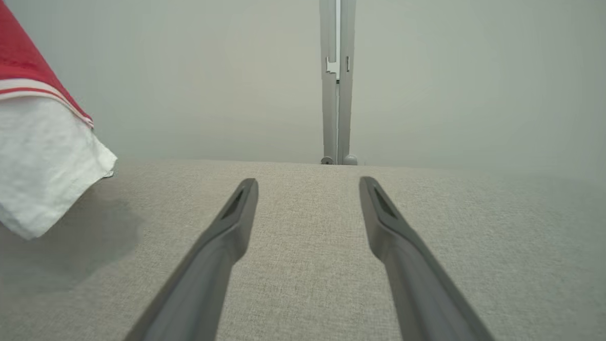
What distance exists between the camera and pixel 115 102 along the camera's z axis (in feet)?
2.53

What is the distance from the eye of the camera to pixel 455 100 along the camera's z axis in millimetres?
600

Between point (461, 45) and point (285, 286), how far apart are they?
24.07 inches

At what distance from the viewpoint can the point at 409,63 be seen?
580 millimetres

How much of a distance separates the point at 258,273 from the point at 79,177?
7.39 inches

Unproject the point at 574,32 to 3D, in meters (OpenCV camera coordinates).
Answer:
(0.557, -0.282, 0.483)

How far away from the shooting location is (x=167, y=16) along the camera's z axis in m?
0.61

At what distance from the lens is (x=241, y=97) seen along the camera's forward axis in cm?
69.0

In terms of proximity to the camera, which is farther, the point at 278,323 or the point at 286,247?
the point at 286,247

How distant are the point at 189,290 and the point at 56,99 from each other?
0.893 ft

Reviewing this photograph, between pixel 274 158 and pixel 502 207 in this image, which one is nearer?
pixel 502 207

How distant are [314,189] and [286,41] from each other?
42.4cm

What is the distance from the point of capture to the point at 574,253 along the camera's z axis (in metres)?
0.24

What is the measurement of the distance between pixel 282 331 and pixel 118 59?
0.85 meters

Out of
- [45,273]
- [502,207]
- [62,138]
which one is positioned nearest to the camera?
[62,138]

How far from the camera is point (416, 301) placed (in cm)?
6.2

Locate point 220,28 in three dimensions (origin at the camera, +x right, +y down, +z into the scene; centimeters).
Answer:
(-20.5, -35.4, 60.7)

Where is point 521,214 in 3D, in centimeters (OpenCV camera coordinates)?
(25.7, 5.2, 29.5)

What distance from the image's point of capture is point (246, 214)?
0.298ft

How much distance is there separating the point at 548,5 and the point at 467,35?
15.3 cm

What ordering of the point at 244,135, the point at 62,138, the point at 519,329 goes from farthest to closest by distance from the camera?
the point at 244,135 > the point at 62,138 > the point at 519,329

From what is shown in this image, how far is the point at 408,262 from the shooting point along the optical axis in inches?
2.76
